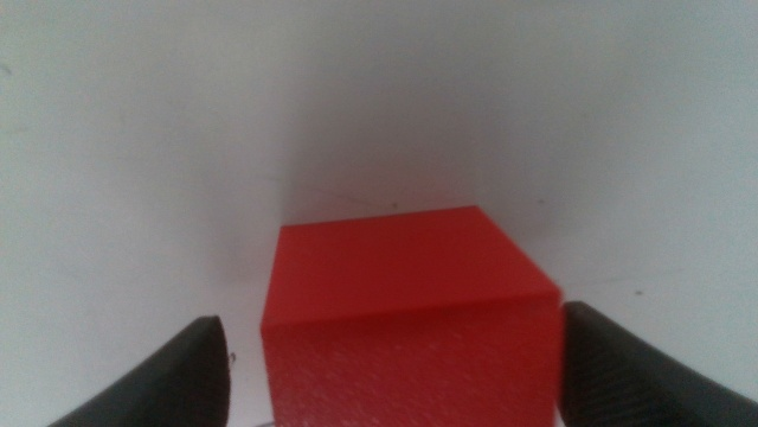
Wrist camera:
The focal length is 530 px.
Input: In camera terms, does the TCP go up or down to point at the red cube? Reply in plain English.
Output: Camera frame says up.
